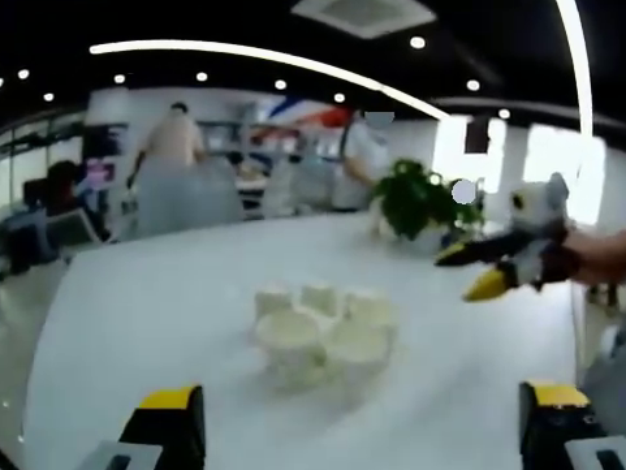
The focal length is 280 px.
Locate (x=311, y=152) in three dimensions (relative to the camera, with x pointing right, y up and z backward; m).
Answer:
(-0.044, 1.312, -4.326)

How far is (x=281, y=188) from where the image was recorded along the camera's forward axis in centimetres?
249.1

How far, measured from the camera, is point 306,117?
17.977ft

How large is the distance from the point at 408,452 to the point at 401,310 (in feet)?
1.04

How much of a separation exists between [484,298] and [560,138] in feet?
17.90

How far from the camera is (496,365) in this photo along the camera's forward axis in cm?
32.9

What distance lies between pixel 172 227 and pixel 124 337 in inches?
27.30

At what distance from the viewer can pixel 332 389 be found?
0.30 m

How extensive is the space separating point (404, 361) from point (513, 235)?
23.8 cm

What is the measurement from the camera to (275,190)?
2508mm

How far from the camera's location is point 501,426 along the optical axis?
21.4cm

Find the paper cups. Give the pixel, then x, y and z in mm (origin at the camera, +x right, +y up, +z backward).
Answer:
[357,340], at (47, -115, -286)

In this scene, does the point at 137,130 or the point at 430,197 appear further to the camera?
the point at 137,130

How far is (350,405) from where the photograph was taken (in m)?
0.28

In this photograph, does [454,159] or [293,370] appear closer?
[293,370]

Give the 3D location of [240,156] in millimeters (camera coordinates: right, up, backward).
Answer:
(-1383, 1471, -4958)

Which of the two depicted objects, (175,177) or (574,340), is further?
(175,177)

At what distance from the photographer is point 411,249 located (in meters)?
0.93
